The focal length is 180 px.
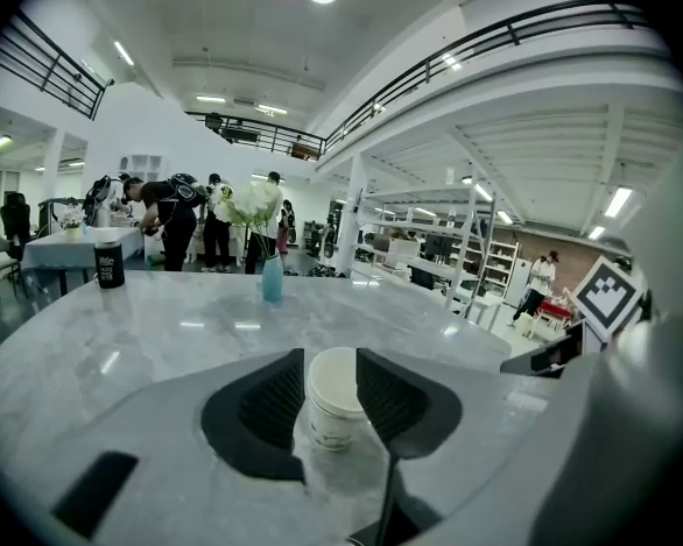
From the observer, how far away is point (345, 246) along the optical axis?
316.3 cm

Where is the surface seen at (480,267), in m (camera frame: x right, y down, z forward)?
(1.577, -0.048, 1.723)

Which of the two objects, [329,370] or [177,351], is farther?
[177,351]

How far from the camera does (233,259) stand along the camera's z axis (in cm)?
282.2

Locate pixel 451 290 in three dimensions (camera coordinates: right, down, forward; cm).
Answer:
(102.4, 17.1, 150.6)

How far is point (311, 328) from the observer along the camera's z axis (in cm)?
37.1

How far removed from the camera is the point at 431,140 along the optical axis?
2.072m

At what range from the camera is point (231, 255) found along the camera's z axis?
2.714 m

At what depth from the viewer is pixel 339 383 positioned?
13.5cm

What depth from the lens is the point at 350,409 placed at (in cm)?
11.4

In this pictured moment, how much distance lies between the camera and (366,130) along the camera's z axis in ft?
8.044

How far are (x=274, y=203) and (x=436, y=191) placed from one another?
1.977m

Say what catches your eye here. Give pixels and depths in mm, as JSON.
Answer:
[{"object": "cup", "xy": [333, 404], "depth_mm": 115}]

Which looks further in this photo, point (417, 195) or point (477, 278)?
point (417, 195)

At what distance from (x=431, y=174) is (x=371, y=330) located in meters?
4.358

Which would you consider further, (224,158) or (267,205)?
(224,158)

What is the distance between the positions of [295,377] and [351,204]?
3214 millimetres

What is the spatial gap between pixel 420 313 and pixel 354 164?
319.3 centimetres
